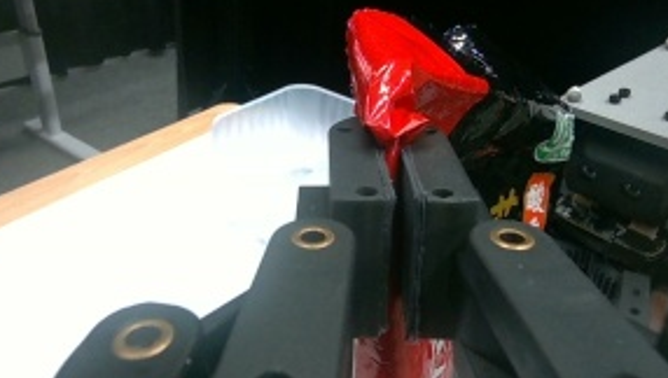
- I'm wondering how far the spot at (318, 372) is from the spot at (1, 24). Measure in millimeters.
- I get 2366 mm.
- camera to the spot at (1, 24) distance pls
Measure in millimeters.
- It's 1942 mm away.
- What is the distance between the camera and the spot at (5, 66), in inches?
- I'd say 63.4 in.
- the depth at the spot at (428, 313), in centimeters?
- I'd estimate 8.8 cm.
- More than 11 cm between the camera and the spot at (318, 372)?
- No.
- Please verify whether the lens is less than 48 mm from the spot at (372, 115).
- No.
